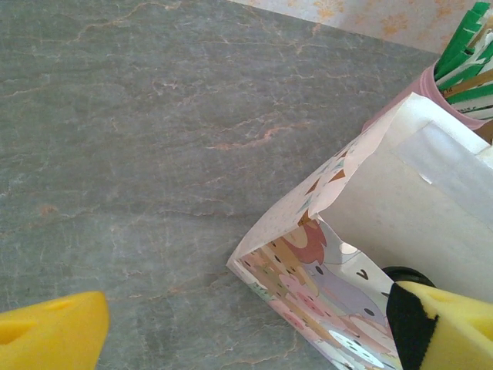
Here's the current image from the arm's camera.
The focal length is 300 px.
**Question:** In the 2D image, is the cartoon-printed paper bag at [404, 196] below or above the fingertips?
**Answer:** Above

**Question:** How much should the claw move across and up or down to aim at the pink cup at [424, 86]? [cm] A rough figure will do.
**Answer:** right 23, then up 2

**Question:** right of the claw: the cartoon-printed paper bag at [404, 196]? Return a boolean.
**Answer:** True

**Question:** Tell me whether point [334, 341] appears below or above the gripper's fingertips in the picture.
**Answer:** Below

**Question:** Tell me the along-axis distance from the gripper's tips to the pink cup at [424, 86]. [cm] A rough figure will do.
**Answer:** 34

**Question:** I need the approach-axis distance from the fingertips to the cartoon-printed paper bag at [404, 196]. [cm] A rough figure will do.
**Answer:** 16

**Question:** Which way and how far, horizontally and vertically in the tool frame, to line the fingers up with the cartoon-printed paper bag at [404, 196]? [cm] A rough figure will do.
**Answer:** right 14, then down 5

